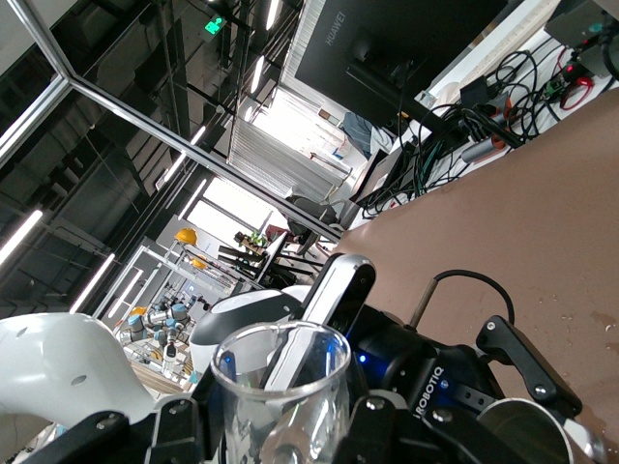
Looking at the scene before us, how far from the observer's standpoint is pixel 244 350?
0.158 meters

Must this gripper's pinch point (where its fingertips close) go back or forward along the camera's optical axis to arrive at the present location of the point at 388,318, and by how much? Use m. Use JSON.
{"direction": "forward", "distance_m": 0.161}

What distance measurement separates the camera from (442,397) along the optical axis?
265 mm

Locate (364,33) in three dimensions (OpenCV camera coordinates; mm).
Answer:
(122, -466, 867)

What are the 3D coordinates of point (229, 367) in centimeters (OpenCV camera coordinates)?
(-3.3, 5.4, 15.1)

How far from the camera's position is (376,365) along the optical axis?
0.957 ft

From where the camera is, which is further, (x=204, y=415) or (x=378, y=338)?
(x=378, y=338)

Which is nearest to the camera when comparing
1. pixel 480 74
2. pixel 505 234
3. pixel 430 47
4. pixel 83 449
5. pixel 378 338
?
pixel 83 449

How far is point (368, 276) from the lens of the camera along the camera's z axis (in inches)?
11.65

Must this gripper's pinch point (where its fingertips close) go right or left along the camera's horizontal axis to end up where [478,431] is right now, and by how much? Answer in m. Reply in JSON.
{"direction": "right", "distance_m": 0.056}

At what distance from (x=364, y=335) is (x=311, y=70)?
934 millimetres

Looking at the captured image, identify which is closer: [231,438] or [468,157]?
[231,438]

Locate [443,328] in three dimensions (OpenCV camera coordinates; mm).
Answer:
(194, 140, 551)

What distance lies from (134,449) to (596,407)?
1.170 feet

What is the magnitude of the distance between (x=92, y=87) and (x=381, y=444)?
5.072 feet

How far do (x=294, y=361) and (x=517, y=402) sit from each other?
4.03 inches

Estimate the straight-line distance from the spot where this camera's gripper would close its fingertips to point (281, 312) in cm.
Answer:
20.3

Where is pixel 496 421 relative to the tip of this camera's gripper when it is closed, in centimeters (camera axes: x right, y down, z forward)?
(9.4, 2.5, 0.3)

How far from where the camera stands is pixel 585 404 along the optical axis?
0.314m

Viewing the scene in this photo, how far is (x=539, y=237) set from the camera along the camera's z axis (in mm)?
474

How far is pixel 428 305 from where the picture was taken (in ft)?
2.030

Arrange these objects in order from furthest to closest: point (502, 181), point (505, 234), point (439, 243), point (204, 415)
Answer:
point (439, 243)
point (502, 181)
point (505, 234)
point (204, 415)

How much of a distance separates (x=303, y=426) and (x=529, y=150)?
62.3cm

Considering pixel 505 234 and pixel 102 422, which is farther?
pixel 505 234

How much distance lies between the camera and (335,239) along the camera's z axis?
1.457 meters

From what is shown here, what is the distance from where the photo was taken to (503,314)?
0.456 metres

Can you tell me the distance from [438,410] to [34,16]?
1.338 m
